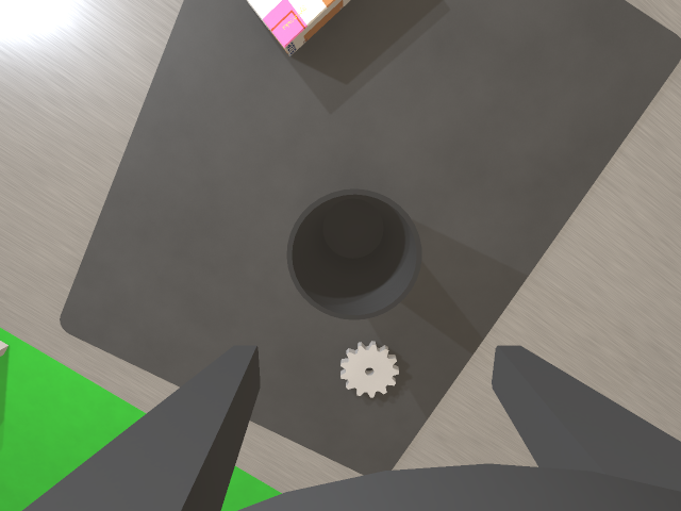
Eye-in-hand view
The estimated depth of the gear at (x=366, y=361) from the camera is 0.33 meters.
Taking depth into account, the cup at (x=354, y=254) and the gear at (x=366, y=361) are 0.09 meters apart.
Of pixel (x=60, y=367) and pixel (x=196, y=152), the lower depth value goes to pixel (x=196, y=152).
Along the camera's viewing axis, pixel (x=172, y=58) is 0.29 meters out.
